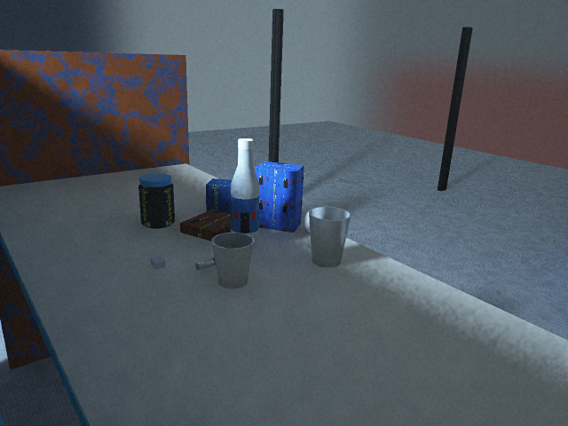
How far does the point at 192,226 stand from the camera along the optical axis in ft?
3.38

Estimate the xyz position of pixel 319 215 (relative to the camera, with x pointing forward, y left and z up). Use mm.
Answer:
(939, -72, -5)

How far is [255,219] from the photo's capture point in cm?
96.0

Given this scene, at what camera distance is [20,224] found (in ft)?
3.48

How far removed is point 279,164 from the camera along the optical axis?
42.76 inches

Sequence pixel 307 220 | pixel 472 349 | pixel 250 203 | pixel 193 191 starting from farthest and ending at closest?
pixel 193 191 → pixel 307 220 → pixel 250 203 → pixel 472 349

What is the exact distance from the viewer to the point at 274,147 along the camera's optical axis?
2.89 metres

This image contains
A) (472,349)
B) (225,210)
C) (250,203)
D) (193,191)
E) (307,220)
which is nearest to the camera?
(472,349)

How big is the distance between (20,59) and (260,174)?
2.578ft

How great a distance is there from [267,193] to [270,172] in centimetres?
5.2

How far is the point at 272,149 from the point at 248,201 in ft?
6.57

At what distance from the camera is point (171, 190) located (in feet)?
3.50

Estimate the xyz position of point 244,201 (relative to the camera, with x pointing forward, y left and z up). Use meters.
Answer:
(0.935, 0.080, 0.024)

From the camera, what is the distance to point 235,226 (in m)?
0.96

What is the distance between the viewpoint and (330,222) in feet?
2.84

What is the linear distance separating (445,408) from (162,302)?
1.502 feet

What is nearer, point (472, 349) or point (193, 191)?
point (472, 349)

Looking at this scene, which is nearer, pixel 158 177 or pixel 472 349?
pixel 472 349

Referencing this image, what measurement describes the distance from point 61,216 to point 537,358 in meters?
1.04

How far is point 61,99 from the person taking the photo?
1365 millimetres

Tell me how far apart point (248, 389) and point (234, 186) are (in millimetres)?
452

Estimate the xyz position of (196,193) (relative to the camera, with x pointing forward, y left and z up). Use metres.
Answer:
(1.335, 0.254, 0.056)
